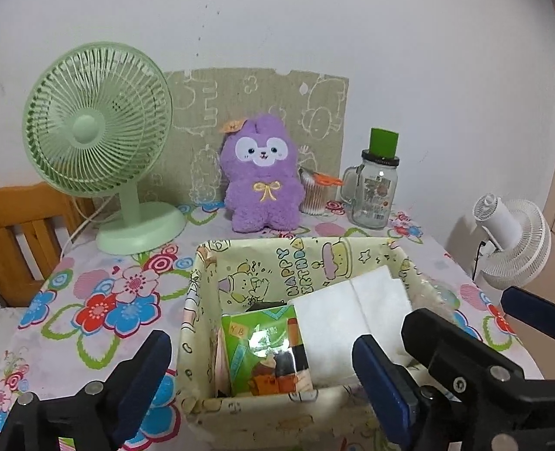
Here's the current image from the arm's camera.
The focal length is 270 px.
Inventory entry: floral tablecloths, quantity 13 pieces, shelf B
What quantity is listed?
13 pieces

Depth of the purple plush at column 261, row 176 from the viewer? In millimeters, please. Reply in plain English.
Around 434 mm.

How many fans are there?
Two fans

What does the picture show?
A robot gripper's view of a patterned basket on a flowery tablecloth, with fans, a plush toy and a jar around it.

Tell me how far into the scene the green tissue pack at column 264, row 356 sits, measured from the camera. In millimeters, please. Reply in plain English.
Roughly 157 mm.

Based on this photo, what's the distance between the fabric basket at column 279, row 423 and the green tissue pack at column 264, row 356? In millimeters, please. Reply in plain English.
50 mm or so.

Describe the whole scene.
A cream patterned basket sits on a table with a floral cloth, holding a green packet and something soft and white. Behind it are a pale green fan, a purple plush toy and a clear jar with a green lid, with a smaller white fan to the right. Black gripper parts reach in from the bottom and right edges.

